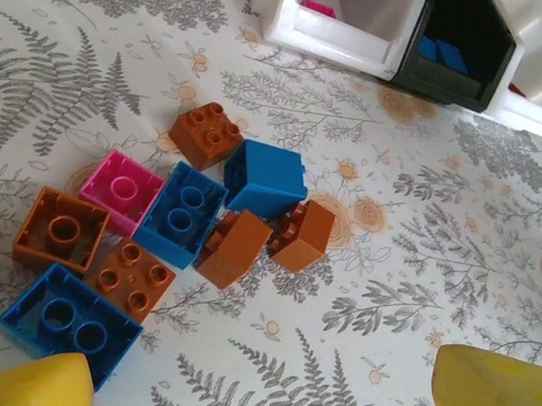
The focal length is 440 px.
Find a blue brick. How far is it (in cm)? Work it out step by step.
Pixel: (61, 316)
Opposite edges: (23, 293), (116, 364)
Size in the image = √((116 - 23)² + (364 - 293)²) = 117 px
True size ≈ 4.7 cm
Depth = focal length × true size / size in the image = 440 × 4.7 / 117 = 17.7 cm
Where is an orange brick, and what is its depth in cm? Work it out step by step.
Pixel: (202, 132)
Opposite edges: (189, 112), (224, 159)
Size in the image = √((224 - 189)² + (159 - 112)²) = 59 px
True size ≈ 3.5 cm
Depth = focal length × true size / size in the image = 440 × 3.5 / 59 = 26.1 cm
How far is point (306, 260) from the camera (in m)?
0.26
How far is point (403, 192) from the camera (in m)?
0.36
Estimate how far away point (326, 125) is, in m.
0.35
